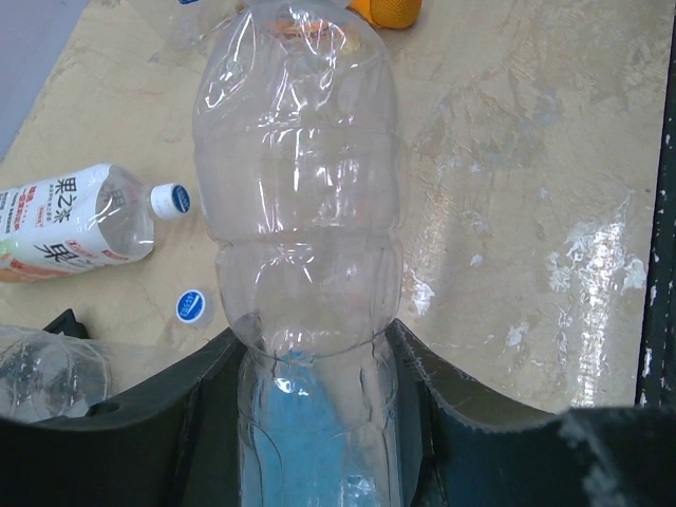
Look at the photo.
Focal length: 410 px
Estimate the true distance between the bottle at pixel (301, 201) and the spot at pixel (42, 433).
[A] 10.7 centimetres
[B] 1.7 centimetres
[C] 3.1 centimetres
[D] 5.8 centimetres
[D] 5.8 centimetres
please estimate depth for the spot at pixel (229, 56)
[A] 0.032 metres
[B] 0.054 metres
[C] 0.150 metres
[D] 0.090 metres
[D] 0.090 metres
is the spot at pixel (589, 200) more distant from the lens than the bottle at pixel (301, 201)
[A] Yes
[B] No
[A] Yes
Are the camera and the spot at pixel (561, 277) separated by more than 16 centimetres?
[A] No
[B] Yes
[B] Yes
